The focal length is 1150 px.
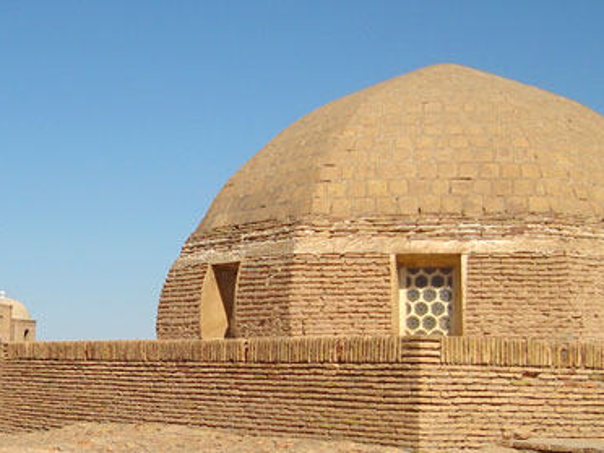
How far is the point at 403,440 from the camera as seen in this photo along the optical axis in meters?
10.8

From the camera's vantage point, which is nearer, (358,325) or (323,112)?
(358,325)

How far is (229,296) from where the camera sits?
1463 centimetres

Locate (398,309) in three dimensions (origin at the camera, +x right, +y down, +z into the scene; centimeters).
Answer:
(109, 95, 1344)

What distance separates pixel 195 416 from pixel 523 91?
6486 mm

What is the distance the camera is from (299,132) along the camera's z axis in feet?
51.8

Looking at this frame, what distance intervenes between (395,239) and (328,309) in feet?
3.63

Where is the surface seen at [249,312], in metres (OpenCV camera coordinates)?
(-0.63, 1.03, 13.81)

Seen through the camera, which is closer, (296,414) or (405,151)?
(296,414)

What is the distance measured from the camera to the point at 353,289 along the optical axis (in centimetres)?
1329

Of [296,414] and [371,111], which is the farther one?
[371,111]

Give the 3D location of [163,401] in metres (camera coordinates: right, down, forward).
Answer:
(-1.60, 2.04, 13.23)

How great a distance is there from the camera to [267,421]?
12.1 metres

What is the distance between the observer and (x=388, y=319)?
13.2m

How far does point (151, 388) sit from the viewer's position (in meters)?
13.4

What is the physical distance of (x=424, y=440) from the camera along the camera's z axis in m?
10.7

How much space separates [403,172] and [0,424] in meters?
6.56

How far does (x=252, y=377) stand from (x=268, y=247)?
2.05m

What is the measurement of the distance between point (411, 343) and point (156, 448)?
9.85ft

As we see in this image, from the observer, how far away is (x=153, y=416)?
13.3 meters

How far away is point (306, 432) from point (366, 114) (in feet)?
16.0
